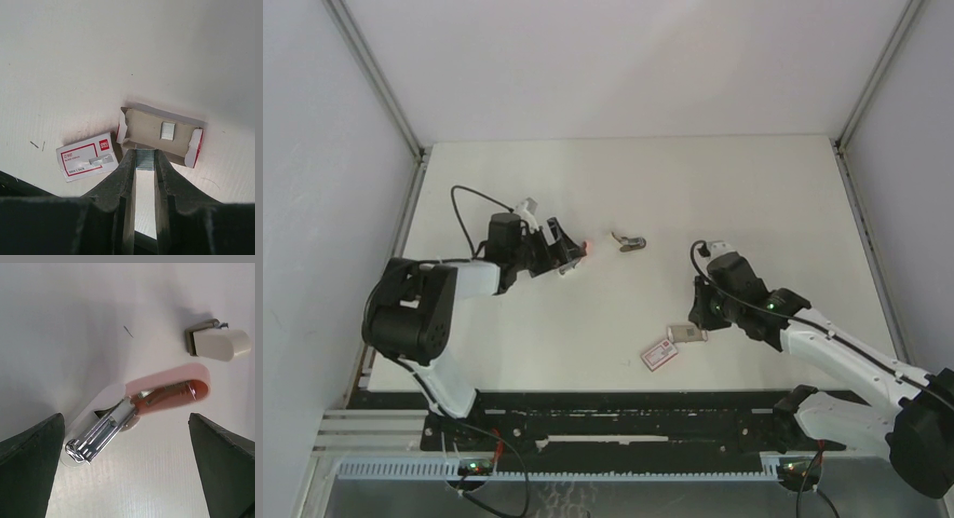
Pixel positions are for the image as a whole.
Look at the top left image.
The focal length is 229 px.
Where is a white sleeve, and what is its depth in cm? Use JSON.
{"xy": [86, 158], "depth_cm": 23.0}
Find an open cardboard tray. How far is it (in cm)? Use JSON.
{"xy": [144, 127], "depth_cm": 22.1}
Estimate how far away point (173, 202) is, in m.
0.067
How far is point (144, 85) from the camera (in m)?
0.214
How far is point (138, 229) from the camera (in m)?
0.251
